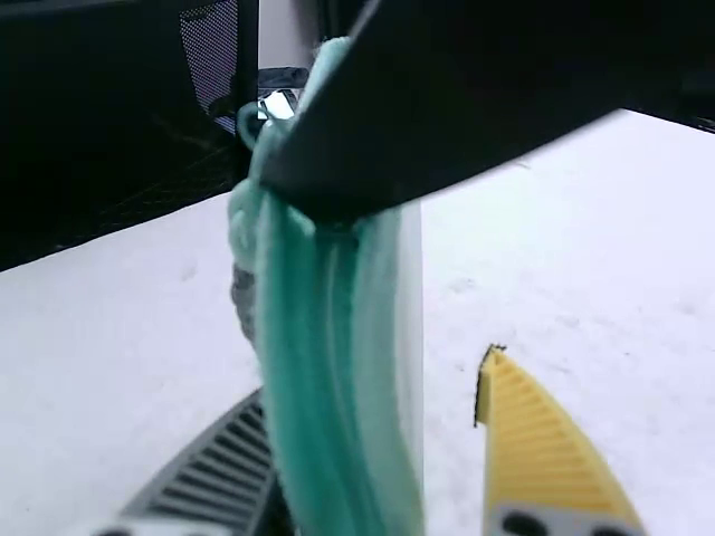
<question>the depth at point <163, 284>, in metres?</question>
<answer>0.437 metres or so.</answer>
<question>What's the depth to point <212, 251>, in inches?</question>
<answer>Depth: 18.5 inches.</answer>
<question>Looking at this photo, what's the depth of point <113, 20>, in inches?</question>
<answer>Approximately 20.6 inches.</answer>
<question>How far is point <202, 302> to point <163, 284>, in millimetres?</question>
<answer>Somewhere around 49 millimetres.</answer>
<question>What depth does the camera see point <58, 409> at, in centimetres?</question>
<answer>It's roughly 33.4 centimetres from the lens.</answer>
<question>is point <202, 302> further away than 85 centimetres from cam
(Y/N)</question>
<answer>N.</answer>
